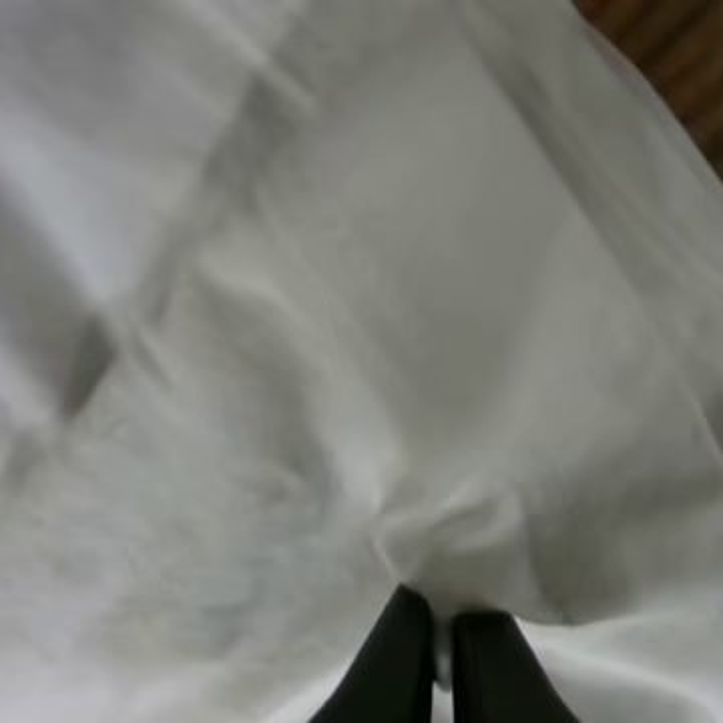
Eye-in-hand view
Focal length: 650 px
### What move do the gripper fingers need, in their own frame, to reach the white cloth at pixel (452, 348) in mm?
right by 1, up by 37, forward by 7

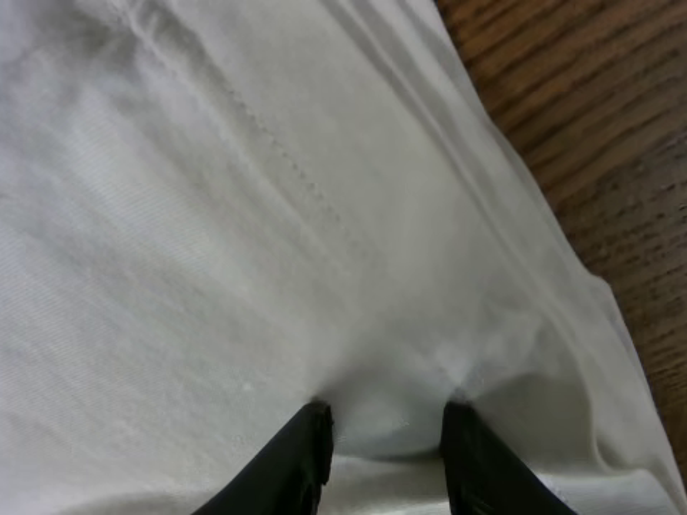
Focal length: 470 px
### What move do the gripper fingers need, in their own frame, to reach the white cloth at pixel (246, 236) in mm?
left by 25, up by 40, forward by 5

